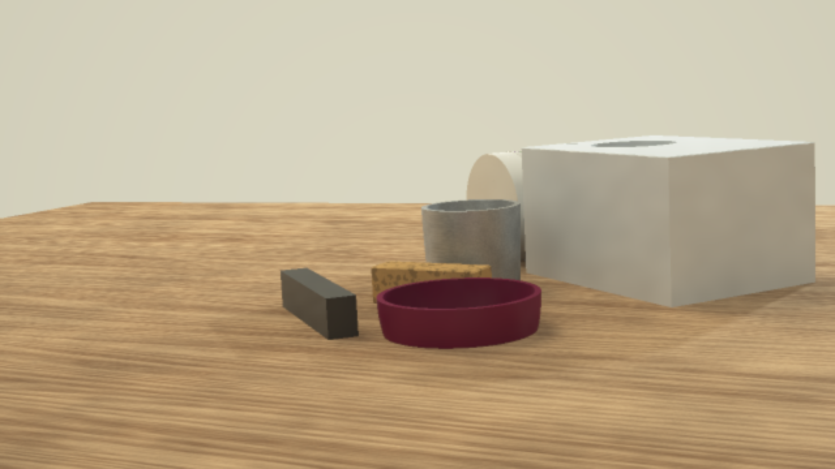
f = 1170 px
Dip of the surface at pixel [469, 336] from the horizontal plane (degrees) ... 80
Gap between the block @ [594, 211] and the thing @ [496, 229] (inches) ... 0.8
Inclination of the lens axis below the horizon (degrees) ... 8
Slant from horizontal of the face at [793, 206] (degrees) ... 90
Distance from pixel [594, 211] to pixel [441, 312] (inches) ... 5.9
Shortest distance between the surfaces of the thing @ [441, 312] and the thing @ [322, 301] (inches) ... 0.4
